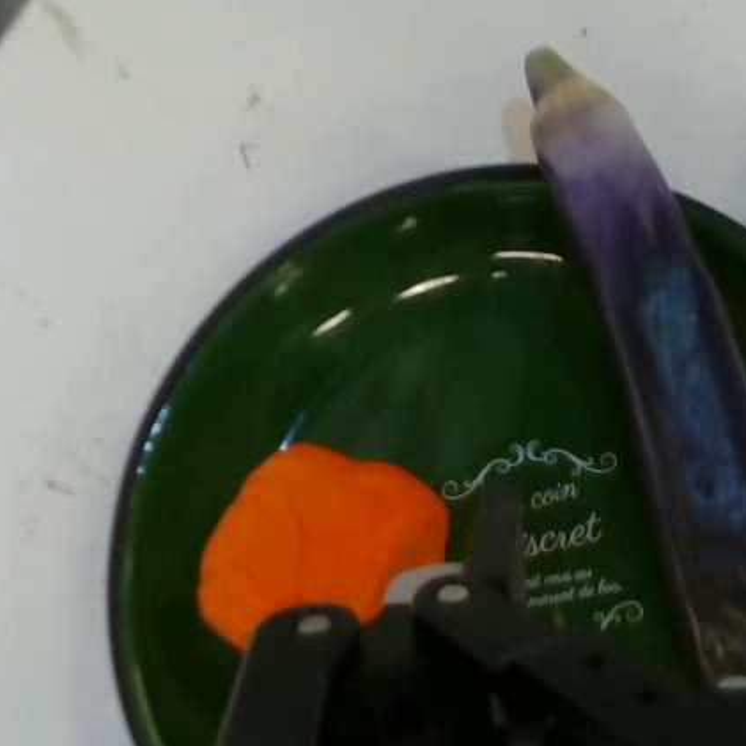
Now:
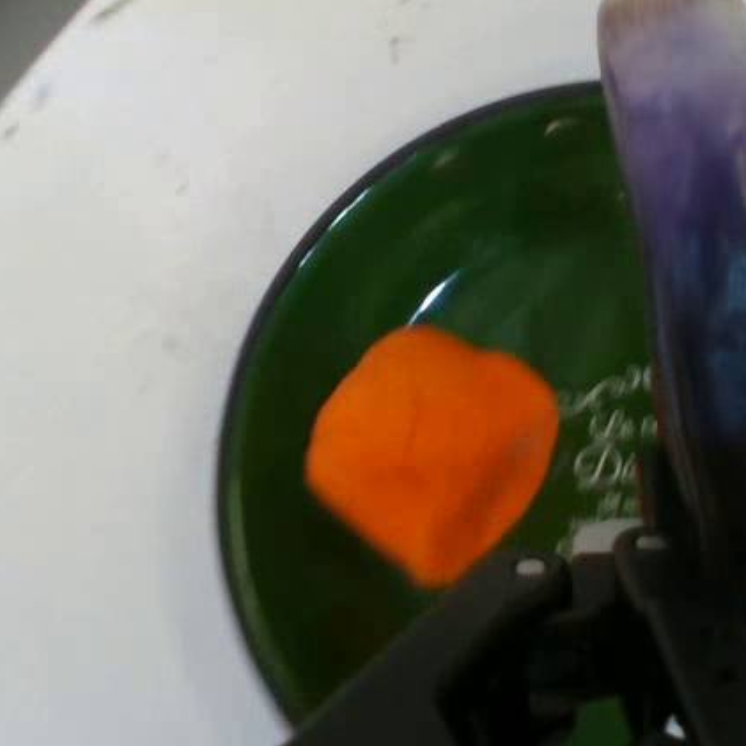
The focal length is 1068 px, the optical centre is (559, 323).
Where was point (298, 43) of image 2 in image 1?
[143, 164]
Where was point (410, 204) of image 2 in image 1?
[273, 317]
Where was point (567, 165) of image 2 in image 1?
[425, 257]
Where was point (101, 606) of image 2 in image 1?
out of view
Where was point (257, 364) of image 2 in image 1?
[139, 501]
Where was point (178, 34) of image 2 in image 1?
[20, 170]
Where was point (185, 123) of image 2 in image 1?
[38, 259]
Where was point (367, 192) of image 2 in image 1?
[228, 314]
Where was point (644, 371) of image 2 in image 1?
[526, 447]
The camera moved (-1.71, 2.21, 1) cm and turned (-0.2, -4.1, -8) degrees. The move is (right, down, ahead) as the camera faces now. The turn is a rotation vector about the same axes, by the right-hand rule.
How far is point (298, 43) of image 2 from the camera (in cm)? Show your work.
Same point in image 1: (143, 164)
Lens distortion: small
With the camera's turn undone = (143, 164) rotated by (0.2, 4.1, 8) degrees = (254, 114)
Disparity in y = 114 - 43 = 71 px
Pixels from centre = 114 - 323 = -209 px
Depth = (focal length · move down - pixels from centre · move ahead) / disparity = (1068 · 2.21 - (-209) · 1) / 71 = (2360.28 - (-209)) / 71 = 2569.28 / 71 = 36.2 cm
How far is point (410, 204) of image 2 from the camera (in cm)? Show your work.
Same point in image 1: (273, 317)
Lens distortion: small
With the camera's turn undone = (273, 317) rotated by (0.2, 4.1, 8) degrees = (357, 280)
Disparity in y = 280 - 204 = 76 px
Pixels from centre = 280 - 323 = -43 px
Depth = (focal length · move down - pixels from centre · move ahead) / disparity = (1068 · 2.21 - (-43) · 1) / 76 = (2360.28 - (-43)) / 76 = 2403.28 / 76 = 31.6 cm
